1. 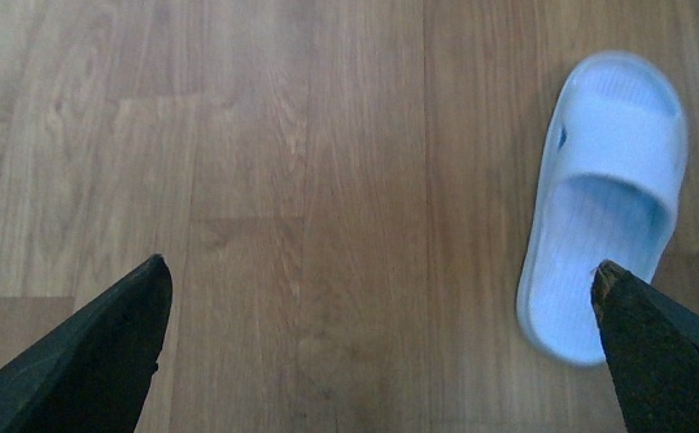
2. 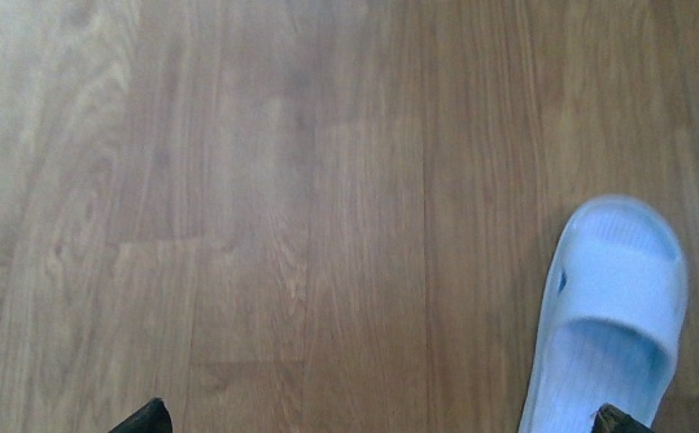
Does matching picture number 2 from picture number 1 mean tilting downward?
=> no
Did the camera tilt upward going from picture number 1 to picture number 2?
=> yes
